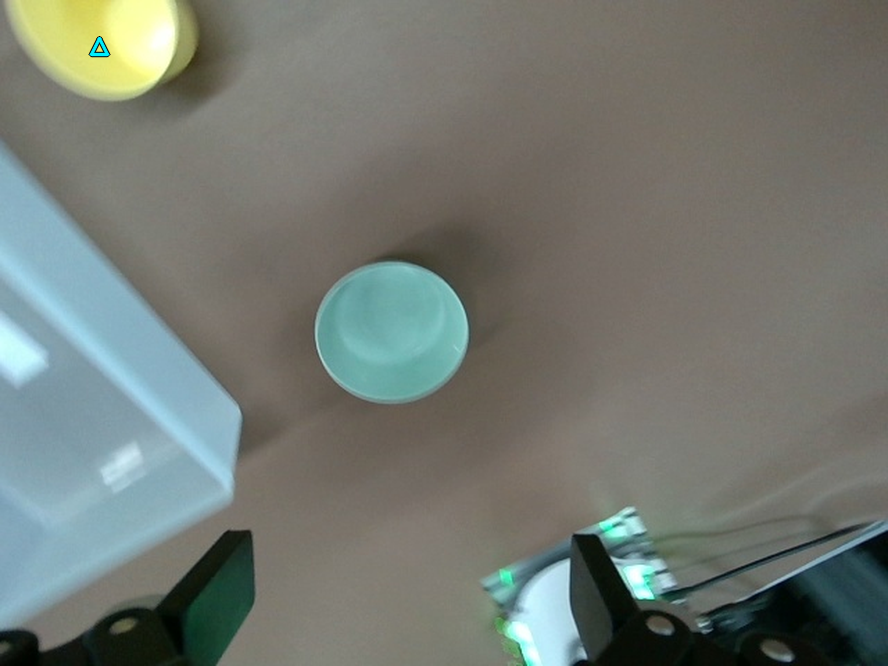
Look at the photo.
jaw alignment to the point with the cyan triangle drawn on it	Left by 20.6 cm, then up by 22.8 cm
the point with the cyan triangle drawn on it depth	33.0 cm
